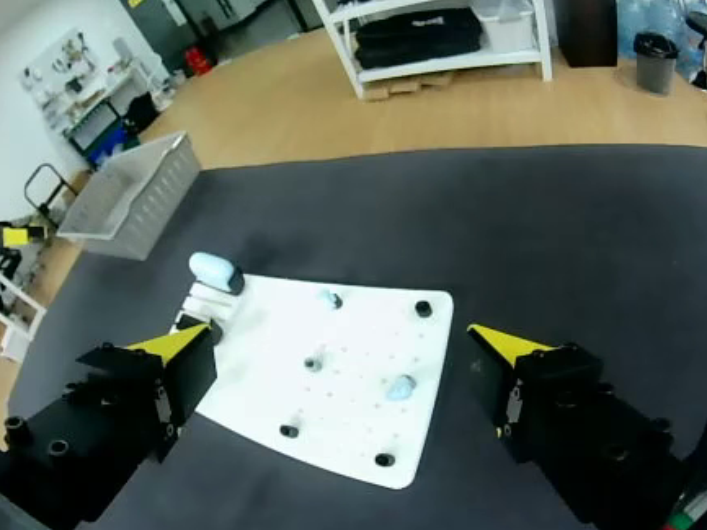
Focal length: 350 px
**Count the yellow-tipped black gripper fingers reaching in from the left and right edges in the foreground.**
There are two yellow-tipped black gripper fingers.

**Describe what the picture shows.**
Two black gripper fingers with yellow tips are held over a dark table with a white board carrying small black and pale blue pieces, with a plastic basket, a white shelf and a wooden floor behind.

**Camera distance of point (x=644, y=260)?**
approx. 21.6 cm

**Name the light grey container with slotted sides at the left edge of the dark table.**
A plastic basket

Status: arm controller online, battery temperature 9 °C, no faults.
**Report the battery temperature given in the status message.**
9 °C

